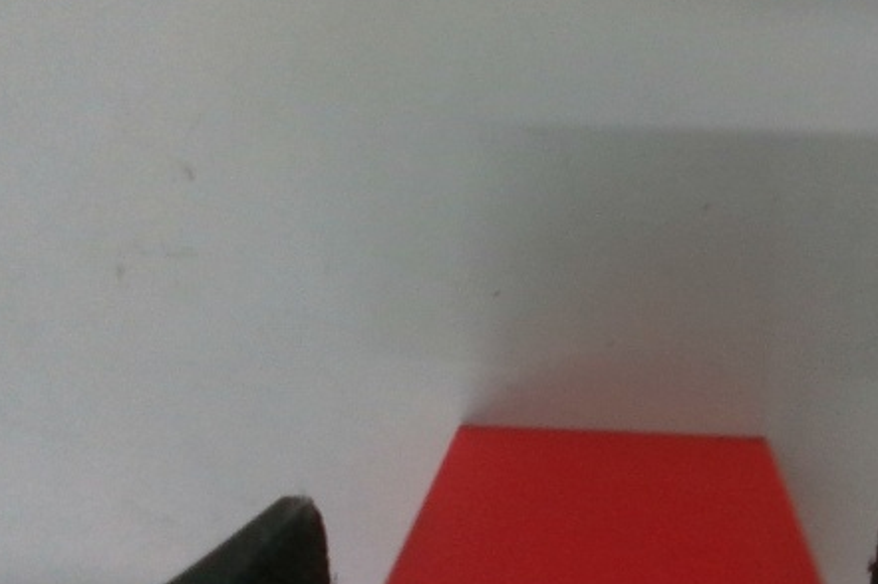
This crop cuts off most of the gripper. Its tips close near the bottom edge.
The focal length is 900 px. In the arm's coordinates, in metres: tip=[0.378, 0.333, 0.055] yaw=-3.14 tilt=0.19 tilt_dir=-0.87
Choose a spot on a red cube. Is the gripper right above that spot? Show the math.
Red cube: at (606, 555)
Going straight down, the gripper lands at: (598, 565)
Offset right in the image ≈ 0.001 m
Offset up in the image ≈ 0.001 m
Image right, in the arm's axes = (cos(yaw), sin(yaw)) = (cos(-3.14), sin(-3.14)) = (-1.000, -0.002)
Image up, in the arm's axes = (-sin(yaw), cos(yaw)) = (0.002, -1.000)
Move = offset right × image right + offset up × image up = 0.001 × (-1.000, -0.002) + 0.001 × (0.002, -1.000) = (-0.001, -0.001) m
New position = tip + move = (0.378, 0.333) + (-0.001, -0.001) = (0.377, 0.332) m
Length of the move = √((-0.001)² + (-0.001)²) = 0.001 m
Lined up (within 0.02 m)? 0.001 < 0.02, so yes
